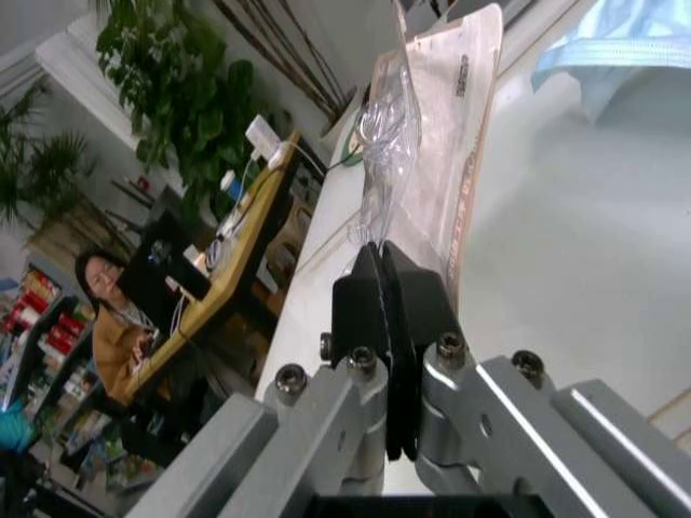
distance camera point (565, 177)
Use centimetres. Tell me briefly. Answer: From the viewpoint of this photo, point (565, 177) is 24.9 cm away.
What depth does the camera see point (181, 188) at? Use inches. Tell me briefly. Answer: The z-distance from the camera to point (181, 188) is 105.2 in.
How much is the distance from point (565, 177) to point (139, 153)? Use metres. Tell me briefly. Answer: Going straight from point (565, 177) to point (139, 153) covers 2.744 m.
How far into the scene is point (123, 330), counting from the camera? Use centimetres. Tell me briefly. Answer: Relative to the camera, point (123, 330) sits at a depth of 177.8 cm.
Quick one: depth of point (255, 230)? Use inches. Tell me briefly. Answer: The distance between the lens and point (255, 230) is 48.4 in.
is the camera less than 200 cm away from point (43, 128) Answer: Nope.
